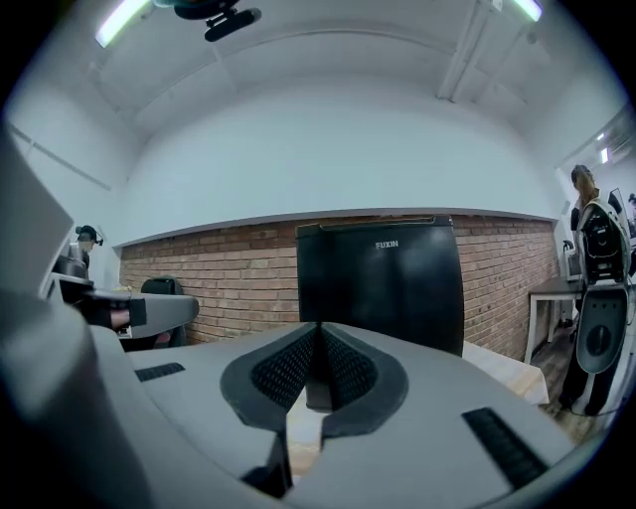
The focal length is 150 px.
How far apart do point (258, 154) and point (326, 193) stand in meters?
0.54

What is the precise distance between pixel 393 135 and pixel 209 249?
1462 millimetres

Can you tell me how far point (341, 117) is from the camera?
0.87m

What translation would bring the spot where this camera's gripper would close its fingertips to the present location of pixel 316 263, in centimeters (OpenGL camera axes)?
(0.2, 2.0, -23.1)

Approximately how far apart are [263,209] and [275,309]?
54.9 cm

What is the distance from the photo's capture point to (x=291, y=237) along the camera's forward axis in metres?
0.86

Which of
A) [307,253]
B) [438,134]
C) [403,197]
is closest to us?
[307,253]

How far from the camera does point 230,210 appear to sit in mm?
779

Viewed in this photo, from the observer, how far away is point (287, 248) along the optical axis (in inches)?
33.39

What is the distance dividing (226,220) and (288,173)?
44.4 centimetres

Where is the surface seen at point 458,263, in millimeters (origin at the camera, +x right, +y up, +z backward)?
(355, -38, -301)

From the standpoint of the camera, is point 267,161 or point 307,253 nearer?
point 307,253

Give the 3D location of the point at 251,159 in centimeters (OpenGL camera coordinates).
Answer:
(-43.0, 57.7, -84.0)

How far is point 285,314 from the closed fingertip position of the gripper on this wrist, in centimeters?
75.0

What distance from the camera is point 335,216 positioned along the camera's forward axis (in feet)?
2.58

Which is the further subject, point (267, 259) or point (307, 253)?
point (267, 259)

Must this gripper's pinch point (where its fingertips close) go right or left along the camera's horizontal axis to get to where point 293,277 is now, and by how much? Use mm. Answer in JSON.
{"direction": "left", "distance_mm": 131}

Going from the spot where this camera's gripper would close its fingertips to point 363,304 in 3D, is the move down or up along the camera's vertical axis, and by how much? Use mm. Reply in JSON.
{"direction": "down", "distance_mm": 67}

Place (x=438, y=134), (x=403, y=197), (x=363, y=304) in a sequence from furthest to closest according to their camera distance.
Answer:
(x=438, y=134), (x=403, y=197), (x=363, y=304)

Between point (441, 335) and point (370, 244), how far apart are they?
0.29m

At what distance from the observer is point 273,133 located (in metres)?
0.88

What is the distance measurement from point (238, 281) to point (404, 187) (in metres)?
1.10

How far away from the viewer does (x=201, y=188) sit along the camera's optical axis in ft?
2.74

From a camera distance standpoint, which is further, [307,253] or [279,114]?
[279,114]

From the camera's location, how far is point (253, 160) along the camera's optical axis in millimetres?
837

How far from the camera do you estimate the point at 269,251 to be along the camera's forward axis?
2.801ft

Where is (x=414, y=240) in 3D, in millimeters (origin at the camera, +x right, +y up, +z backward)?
(226, 21, -320)
